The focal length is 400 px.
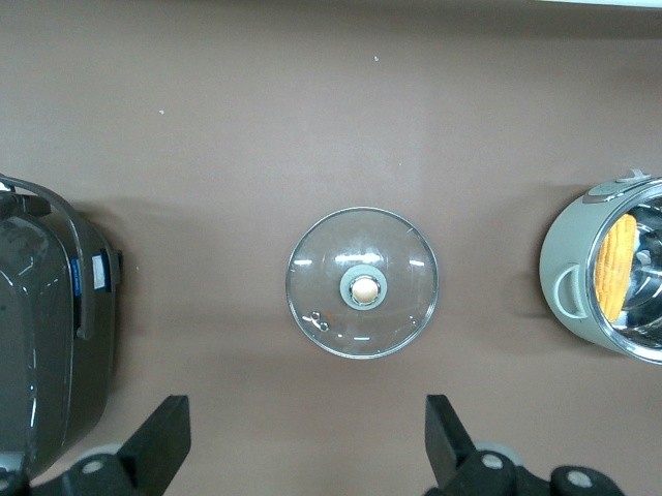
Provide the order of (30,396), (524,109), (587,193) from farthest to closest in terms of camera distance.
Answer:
(524,109), (587,193), (30,396)

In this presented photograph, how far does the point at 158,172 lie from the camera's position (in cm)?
61.7

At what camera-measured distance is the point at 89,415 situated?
21.19 inches

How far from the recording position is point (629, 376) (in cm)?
65.4

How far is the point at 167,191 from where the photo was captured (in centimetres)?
61.9

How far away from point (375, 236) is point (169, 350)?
0.376 metres

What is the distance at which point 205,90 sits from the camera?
1.998 feet

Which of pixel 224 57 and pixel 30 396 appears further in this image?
pixel 224 57

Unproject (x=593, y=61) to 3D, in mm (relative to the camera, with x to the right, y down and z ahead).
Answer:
(403, -297, 617)

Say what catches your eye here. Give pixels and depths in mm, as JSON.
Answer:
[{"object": "pot", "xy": [570, 259], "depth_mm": 538}, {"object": "cooker", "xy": [46, 352], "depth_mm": 454}, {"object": "lid", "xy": [363, 283], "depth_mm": 601}]

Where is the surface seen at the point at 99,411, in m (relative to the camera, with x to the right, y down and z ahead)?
(-0.335, 0.228, 0.568)

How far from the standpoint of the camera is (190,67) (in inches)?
23.85

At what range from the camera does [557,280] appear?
0.538m

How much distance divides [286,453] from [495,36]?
739mm

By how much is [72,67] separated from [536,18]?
0.712 meters

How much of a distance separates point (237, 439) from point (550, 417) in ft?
1.693

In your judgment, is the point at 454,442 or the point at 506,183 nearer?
the point at 454,442

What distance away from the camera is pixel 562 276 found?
0.531 m
